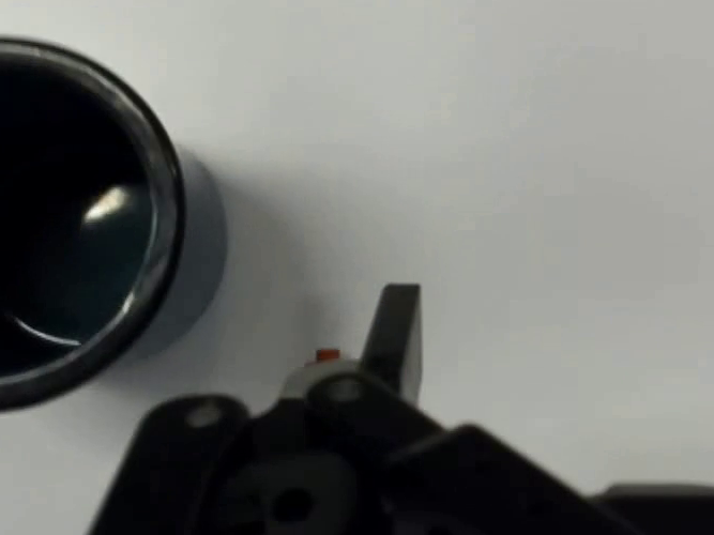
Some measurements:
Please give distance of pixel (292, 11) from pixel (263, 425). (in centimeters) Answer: 25.1 cm
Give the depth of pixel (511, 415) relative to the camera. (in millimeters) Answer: 325 mm
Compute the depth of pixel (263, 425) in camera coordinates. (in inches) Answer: 4.7 in
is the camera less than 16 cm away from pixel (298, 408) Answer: Yes
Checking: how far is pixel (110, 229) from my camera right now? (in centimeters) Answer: 32.5 cm
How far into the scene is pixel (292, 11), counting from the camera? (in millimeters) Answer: 333 mm
